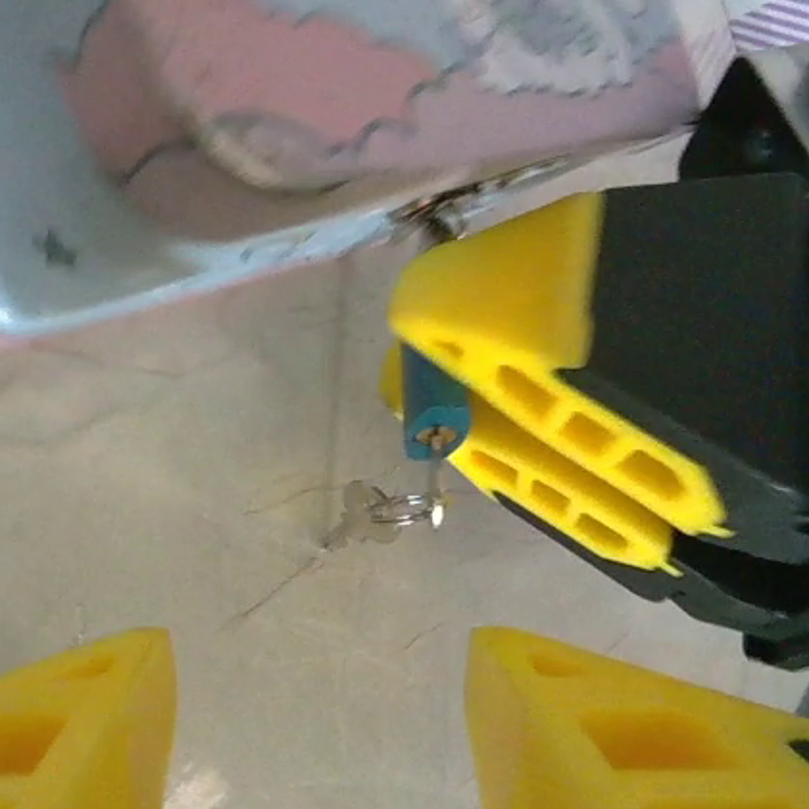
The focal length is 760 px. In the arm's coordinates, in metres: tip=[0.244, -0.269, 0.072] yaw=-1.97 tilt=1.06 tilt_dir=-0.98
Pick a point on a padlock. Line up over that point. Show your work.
Padlock: at (435, 423)
Spot straight below the gripper: (102, 668)
Gap right in the picture ≈ 0.040 m
Gap up in the picture ≈ 0.043 m
Picture right, in the arm's axes = (cos(yaw), sin(yaw)) = (cos(-1.97), sin(-1.97)) = (-0.389, -0.921)
Picture up, in the arm's axes = (-sin(yaw), cos(yaw)) = (0.921, -0.389)
Move = gap right · picture right + gap up · picture up = 0.040 · (-0.389, -0.921) + 0.043 · (0.921, -0.389) = (0.024, -0.054) m
New position = tip + move = (0.244, -0.269) + (0.024, -0.054) = (0.268, -0.323) m
Length of the move = √(0.024² + (-0.054)²) = 0.059 m
Lined up before the move (within 0.02 m)? 0.059 ≥ 0.02, so no
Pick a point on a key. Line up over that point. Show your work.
Key: at (366, 508)
Spot straight below the gripper: (102, 668)
Gap right in the picture ≈ 0.063 m
Gap up in the picture ≈ 0.036 m
Picture right, in the arm's axes = (cos(yaw), sin(yaw)) = (cos(-1.97), sin(-1.97)) = (-0.389, -0.921)
Picture up, in the arm's axes = (-sin(yaw), cos(yaw)) = (0.921, -0.389)
Move = gap right · picture right + gap up · picture up = 0.063 · (-0.389, -0.921) + 0.036 · (0.921, -0.389) = (0.009, -0.072) m
New position = tip + move = (0.244, -0.269) + (0.009, -0.072) = (0.253, -0.341) m
Length of the move = √(0.009² + (-0.072)²) = 0.073 m
Lined up before the move (within 0.02 m)? 0.073 ≥ 0.02, so no
